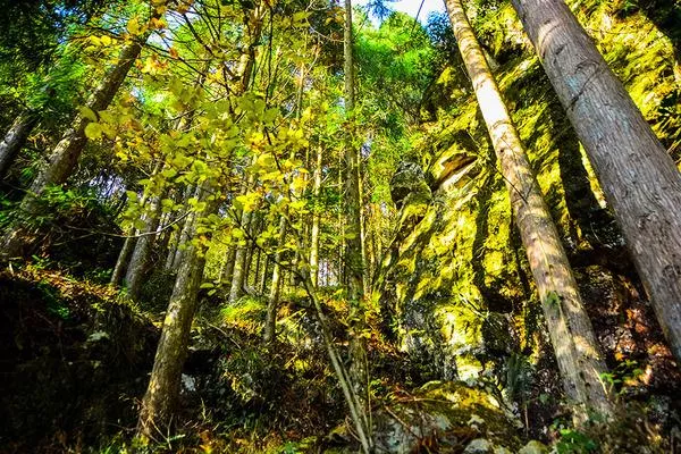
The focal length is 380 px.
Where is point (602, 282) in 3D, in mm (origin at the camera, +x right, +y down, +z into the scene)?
(3206, 675, 4605)

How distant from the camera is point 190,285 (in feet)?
15.5

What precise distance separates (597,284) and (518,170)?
1714mm

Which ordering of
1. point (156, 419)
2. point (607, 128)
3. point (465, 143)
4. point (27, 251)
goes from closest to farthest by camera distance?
point (607, 128) < point (156, 419) < point (27, 251) < point (465, 143)

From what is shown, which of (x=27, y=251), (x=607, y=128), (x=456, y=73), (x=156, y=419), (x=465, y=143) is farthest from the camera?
(x=456, y=73)

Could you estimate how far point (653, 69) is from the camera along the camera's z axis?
199 inches

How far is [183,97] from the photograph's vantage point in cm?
180

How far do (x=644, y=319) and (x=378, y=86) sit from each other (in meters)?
11.1

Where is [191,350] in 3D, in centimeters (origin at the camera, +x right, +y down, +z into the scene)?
(-241, 199, 608)

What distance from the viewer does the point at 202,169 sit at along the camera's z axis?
2.06 metres

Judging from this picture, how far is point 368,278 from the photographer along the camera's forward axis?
10961 millimetres

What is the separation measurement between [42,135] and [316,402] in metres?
7.19

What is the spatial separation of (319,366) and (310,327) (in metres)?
1.06

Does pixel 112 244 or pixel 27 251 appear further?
pixel 112 244

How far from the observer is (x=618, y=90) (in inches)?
132

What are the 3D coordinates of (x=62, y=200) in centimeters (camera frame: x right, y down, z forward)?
(-308, -30, 417)

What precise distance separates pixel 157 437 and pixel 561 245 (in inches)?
194

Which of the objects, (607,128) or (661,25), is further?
(661,25)

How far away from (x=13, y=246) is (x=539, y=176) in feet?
24.0

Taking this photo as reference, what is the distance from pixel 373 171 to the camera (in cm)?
1447

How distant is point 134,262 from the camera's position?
743 cm

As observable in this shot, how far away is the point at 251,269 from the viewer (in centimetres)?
2327

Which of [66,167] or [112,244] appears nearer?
[66,167]
